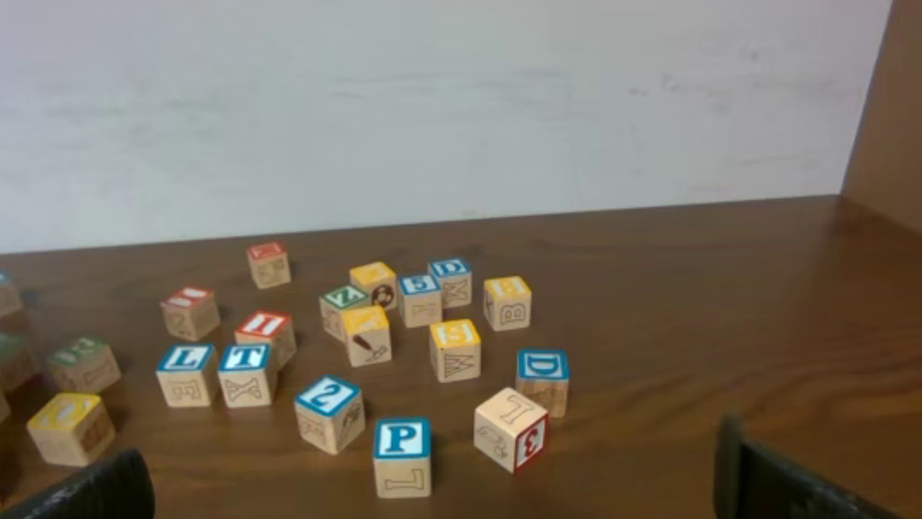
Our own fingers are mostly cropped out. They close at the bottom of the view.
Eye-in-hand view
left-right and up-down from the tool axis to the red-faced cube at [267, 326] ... left 116 millimetres, down 114 millimetres
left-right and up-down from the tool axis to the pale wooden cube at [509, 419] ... right 43 millimetres, down 119 millimetres
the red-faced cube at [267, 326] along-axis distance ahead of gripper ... 280 millimetres
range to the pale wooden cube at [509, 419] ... 308 millimetres
